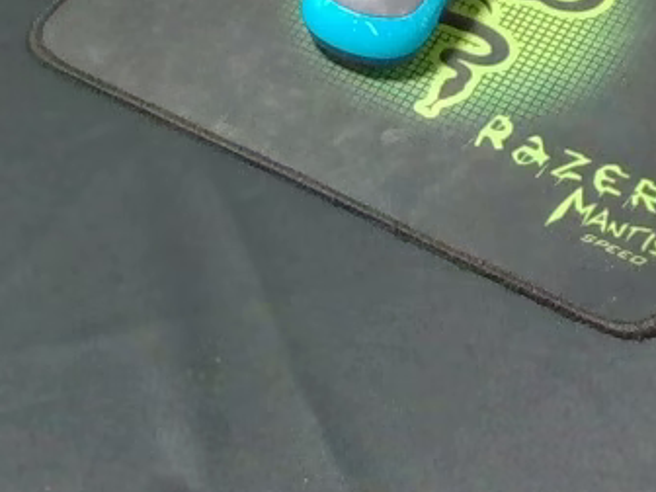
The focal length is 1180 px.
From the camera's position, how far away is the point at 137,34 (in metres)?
0.477

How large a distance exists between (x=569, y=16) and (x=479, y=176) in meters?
0.094

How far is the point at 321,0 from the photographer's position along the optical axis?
457 mm

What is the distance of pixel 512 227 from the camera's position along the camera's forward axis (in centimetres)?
43.3

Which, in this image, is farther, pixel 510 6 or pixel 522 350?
pixel 510 6

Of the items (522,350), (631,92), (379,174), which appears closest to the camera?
(522,350)

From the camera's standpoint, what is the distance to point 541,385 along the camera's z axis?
0.395m

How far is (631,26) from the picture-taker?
0.496 metres

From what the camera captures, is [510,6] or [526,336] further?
[510,6]

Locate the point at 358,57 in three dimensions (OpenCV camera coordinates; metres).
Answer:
(0.011, -0.072, 0.464)

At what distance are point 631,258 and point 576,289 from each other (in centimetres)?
2.5

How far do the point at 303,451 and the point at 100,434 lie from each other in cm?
6.5

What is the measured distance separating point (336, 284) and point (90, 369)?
0.297 ft

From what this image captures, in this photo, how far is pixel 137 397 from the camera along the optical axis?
379 millimetres

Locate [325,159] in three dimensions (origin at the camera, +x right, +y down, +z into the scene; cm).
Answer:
(-0.1, -3.2, 44.5)

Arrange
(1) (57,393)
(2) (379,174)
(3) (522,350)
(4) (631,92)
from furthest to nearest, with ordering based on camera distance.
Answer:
(4) (631,92) → (2) (379,174) → (3) (522,350) → (1) (57,393)

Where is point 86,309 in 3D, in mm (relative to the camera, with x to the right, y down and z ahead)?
(-82, 21, 399)

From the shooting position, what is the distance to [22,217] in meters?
0.421

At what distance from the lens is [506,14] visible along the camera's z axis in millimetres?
495

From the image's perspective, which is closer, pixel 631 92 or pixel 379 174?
pixel 379 174

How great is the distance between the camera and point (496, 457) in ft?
1.237

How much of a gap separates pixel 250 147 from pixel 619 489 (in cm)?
18.0

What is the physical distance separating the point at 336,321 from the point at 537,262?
0.076 meters
